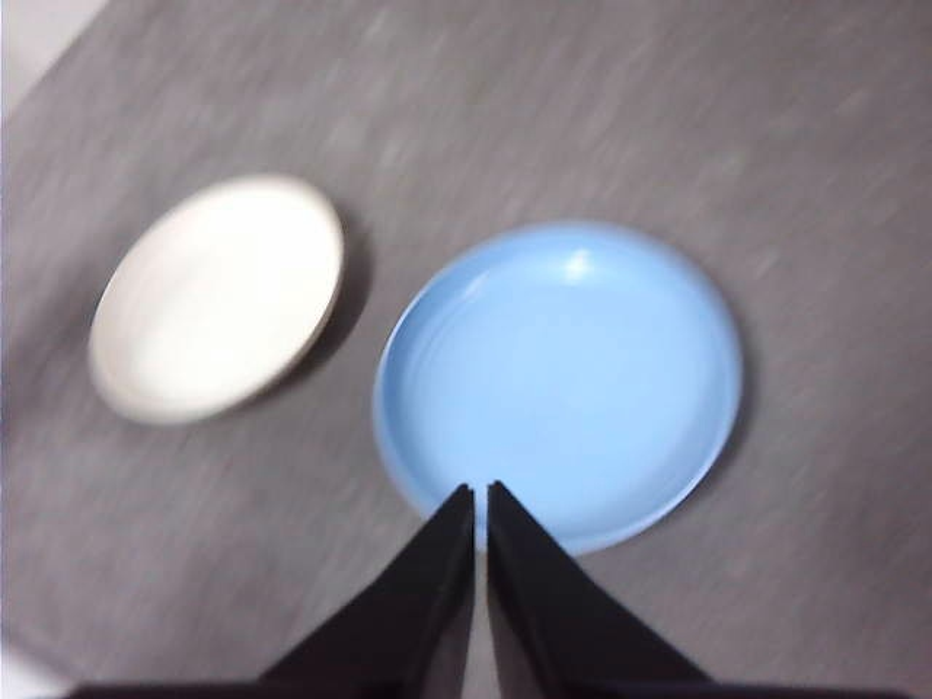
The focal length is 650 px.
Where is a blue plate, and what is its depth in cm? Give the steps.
Location: (564, 364)
Endpoints: (381, 362), (738, 406)
Size in the image = sqrt((738 - 381)^2 + (406 - 362)^2) = 360 px
True size ≈ 20.1 cm
Distance from the camera = focal length * true size / size in the image = 650 * 20.1 / 360 = 36.3 cm
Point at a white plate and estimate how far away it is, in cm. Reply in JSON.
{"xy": [219, 299], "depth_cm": 49.0}
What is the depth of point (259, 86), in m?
0.620
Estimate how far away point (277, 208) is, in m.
0.504
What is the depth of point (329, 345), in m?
0.446
